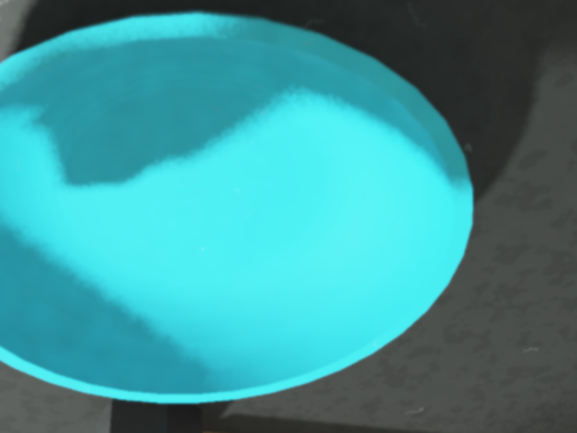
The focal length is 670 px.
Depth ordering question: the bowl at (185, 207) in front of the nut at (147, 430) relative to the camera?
yes

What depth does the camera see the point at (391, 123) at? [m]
0.108 m

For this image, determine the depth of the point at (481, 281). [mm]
162 mm

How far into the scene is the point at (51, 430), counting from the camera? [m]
0.190 m

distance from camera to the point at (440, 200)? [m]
0.115 m

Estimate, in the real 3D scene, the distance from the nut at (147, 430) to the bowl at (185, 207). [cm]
7.4 cm

